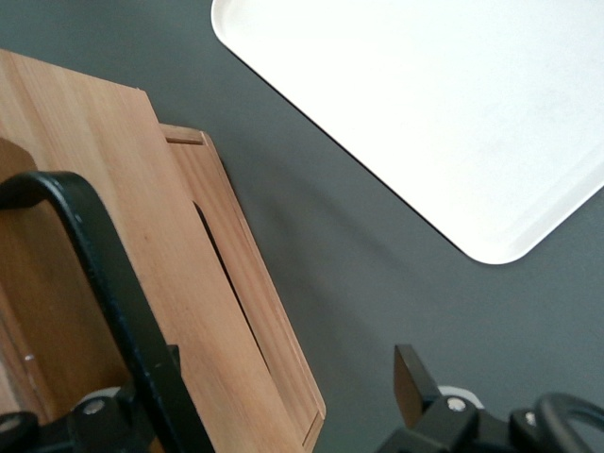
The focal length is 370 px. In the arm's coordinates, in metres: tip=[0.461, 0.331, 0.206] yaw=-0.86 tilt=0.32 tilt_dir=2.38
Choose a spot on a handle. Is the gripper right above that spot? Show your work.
Handle: pixel (105, 274)
Spot straight below the gripper: (367, 245)
Gap right in the image ≈ -0.034 m
Gap up in the image ≈ 0.046 m (measured in the arm's xy plane; from this camera angle, the point appears below the landing spot)
Image right, in the arm's axes = (cos(yaw), sin(yaw)) = (cos(-0.86), sin(-0.86)) = (0.652, -0.758)
Image up, in the arm's axes = (-sin(yaw), cos(yaw)) = (0.758, 0.652)
Move = gap right × image right + gap up × image up = -0.034 × (0.652, -0.758) + 0.046 × (0.758, 0.652) = (0.013, 0.056) m
New position = tip + move = (0.461, 0.331) + (0.013, 0.056) = (0.474, 0.387) m
Distance to move = √(0.013² + 0.056²) = 0.057 m
Lined up (within 0.02 m)? 0.057 ≥ 0.02, so no
